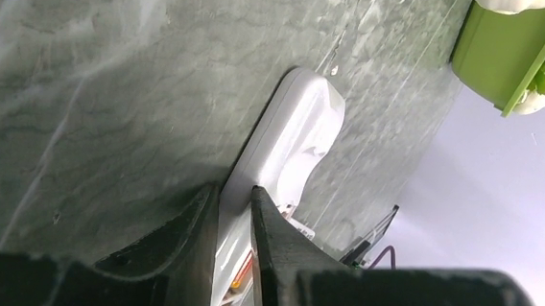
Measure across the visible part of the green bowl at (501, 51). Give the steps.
Physical size ≈ 8.1 cm
Edges: (466, 19), (539, 67)
Apparent size = √((539 − 466)² + (67 − 19)²) = 87 px
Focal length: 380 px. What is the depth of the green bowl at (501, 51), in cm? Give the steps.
Depth = focal length × physical size / apparent size = 380 × 8.1 / 87 = 35.4 cm
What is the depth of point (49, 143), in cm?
8.5
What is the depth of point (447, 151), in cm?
72.2
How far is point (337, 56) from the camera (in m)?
0.183
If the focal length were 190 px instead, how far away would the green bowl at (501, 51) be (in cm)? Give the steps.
Depth = focal length × physical size / apparent size = 190 × 8.1 / 87 = 17.7 cm
